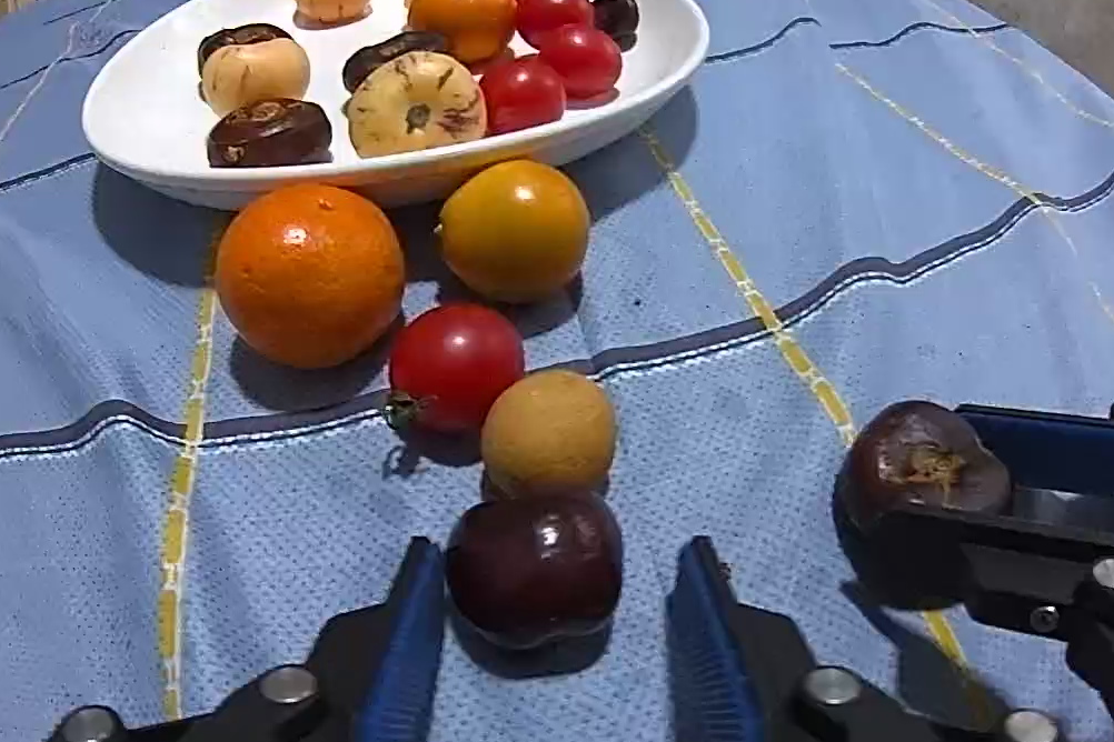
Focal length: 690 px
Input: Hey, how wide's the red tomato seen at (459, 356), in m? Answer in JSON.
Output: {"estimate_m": 0.029}
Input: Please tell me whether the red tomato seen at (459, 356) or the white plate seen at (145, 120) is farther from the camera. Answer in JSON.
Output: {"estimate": "white plate"}
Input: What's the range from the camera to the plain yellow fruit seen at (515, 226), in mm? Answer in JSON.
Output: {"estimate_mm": 163}
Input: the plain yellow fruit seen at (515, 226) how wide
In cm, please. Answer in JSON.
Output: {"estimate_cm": 3.8}
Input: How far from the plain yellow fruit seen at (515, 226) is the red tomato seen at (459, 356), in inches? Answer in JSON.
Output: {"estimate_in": 1.6}
